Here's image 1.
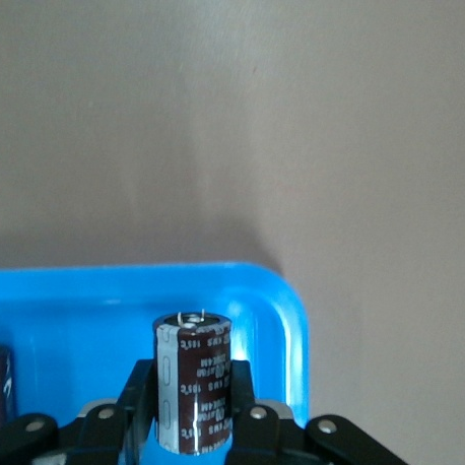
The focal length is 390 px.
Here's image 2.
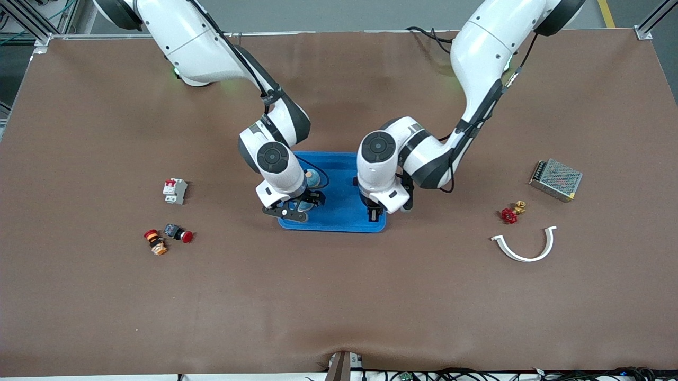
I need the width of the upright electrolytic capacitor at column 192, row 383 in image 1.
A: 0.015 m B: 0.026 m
B
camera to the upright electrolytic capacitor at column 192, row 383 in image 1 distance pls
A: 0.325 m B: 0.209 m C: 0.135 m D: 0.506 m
C
